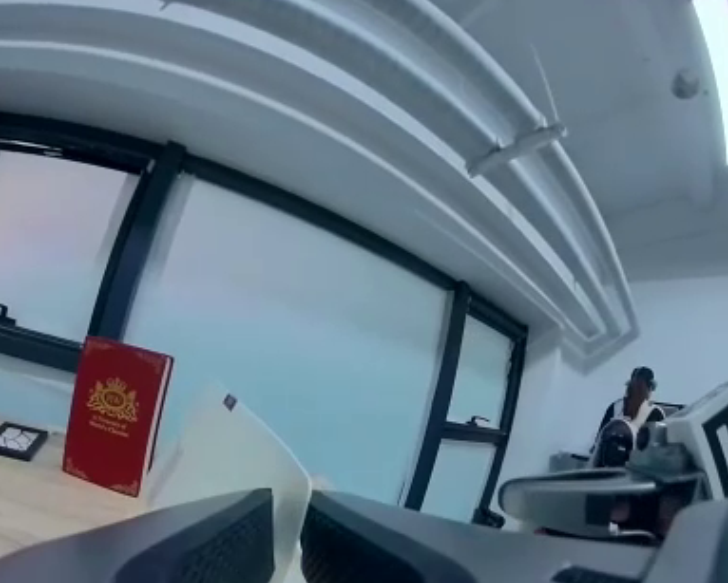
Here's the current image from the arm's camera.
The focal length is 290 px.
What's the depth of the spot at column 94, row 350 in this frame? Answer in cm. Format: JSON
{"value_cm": 35.6}

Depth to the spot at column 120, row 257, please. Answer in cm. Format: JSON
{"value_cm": 78.6}

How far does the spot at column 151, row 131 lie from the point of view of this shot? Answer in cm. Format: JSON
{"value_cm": 88.5}

